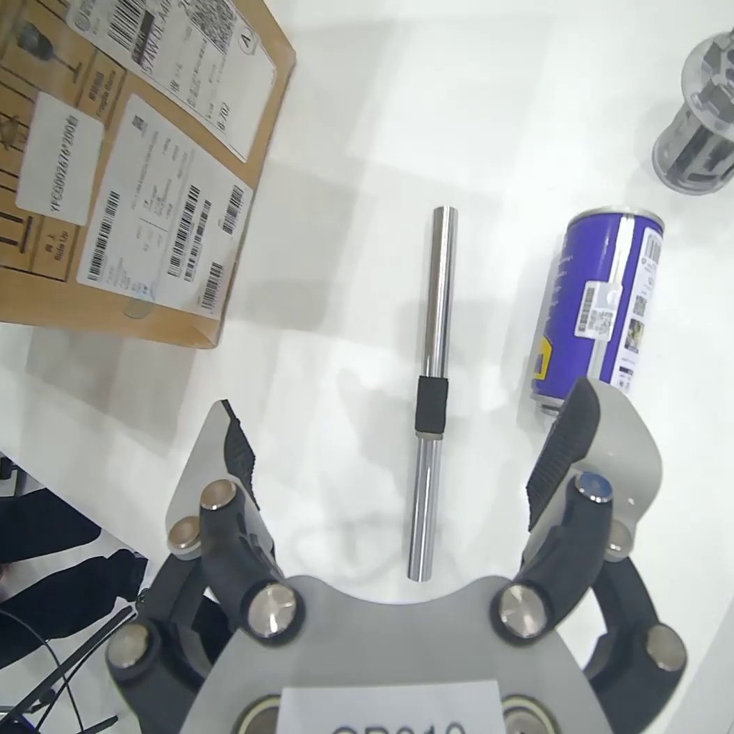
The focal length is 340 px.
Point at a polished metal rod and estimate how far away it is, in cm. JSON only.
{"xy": [436, 291], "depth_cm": 20.8}
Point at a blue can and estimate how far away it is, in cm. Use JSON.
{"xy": [598, 299], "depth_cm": 15.3}
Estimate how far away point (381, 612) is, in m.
0.059
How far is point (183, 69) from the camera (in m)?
0.173
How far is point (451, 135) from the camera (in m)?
0.214
